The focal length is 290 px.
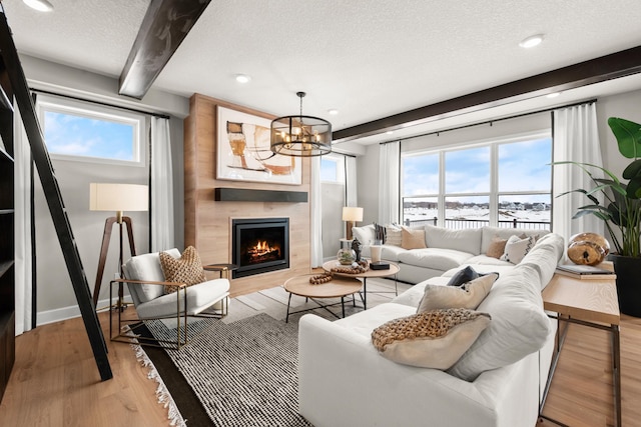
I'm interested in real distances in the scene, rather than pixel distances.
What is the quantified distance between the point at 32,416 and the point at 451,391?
221 centimetres

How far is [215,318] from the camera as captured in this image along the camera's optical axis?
301 centimetres

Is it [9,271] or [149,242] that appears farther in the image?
[149,242]

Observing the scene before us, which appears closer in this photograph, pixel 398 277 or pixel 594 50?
pixel 594 50

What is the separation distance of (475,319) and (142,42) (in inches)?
111

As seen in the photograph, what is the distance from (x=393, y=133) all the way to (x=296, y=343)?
14.3ft

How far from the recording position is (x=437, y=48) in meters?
2.58

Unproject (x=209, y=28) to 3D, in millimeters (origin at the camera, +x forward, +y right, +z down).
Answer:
(2297, -873, -1462)

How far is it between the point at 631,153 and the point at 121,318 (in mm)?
5441

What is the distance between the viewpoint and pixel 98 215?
3271 millimetres

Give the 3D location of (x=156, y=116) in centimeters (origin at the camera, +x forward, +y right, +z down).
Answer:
(362, -203, -121)

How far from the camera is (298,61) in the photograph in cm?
280

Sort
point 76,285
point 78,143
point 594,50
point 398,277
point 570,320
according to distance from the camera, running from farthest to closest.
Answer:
point 398,277
point 78,143
point 594,50
point 76,285
point 570,320

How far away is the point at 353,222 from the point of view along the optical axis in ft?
19.7

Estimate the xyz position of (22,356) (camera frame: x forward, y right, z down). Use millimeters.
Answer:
(2254, -2307, 1109)

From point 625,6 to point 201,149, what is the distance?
158 inches

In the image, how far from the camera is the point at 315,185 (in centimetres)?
530

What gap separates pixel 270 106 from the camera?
4.05 metres

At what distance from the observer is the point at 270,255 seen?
4457 mm

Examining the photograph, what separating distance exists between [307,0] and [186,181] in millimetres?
2677

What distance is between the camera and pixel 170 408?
1.67 m

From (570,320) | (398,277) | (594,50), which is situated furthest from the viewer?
(398,277)
